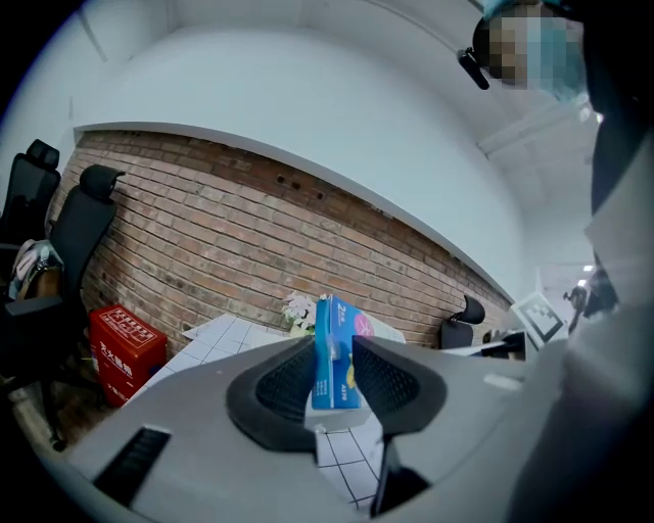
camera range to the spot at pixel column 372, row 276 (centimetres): 74.4
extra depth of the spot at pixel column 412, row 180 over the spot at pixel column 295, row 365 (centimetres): 57.0
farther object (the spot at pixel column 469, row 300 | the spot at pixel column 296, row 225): spot at pixel column 469, row 300
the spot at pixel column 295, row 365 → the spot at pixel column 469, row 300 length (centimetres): 113.4
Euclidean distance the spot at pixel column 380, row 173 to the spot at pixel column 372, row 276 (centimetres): 48.4
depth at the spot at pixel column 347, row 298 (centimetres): 70.5
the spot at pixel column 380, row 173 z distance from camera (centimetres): 60.8
